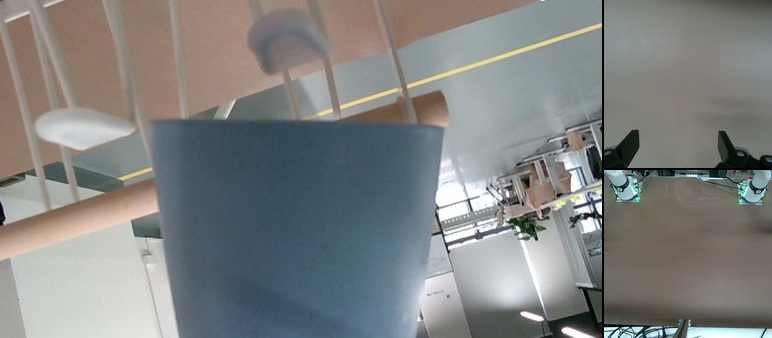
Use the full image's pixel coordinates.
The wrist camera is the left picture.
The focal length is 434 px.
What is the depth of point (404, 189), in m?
0.096
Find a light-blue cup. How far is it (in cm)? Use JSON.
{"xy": [295, 294], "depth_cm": 9.6}
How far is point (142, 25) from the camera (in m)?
0.316
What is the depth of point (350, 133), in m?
0.085
